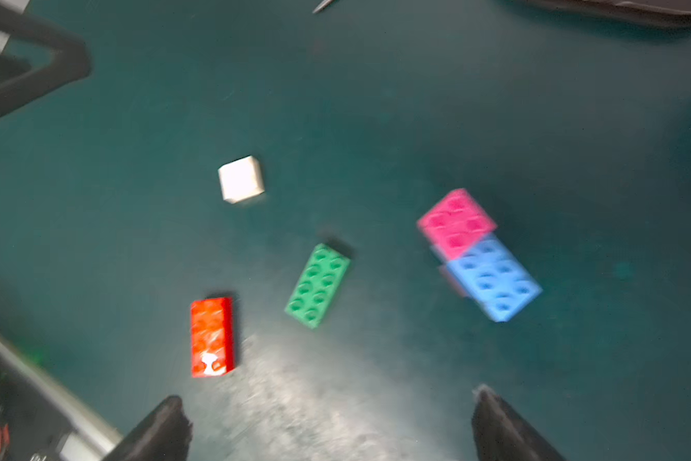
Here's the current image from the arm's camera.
Operator: What is the forward (approach-axis) distance from the jaw tips to the pink brick at (457,222), in mm? Just the number.
Robot: 139
Operator: Say whether the pink brick at (457,222) is left of the gripper.
Robot: no
